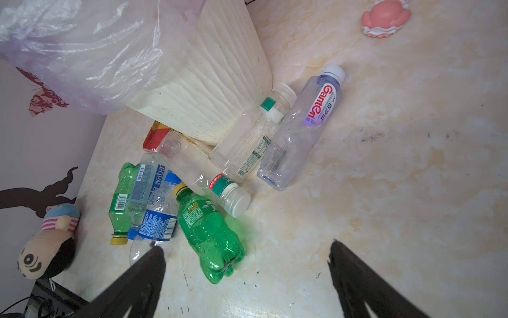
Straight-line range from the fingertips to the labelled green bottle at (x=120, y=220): 15.4 in.
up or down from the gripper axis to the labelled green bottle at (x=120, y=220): Down.
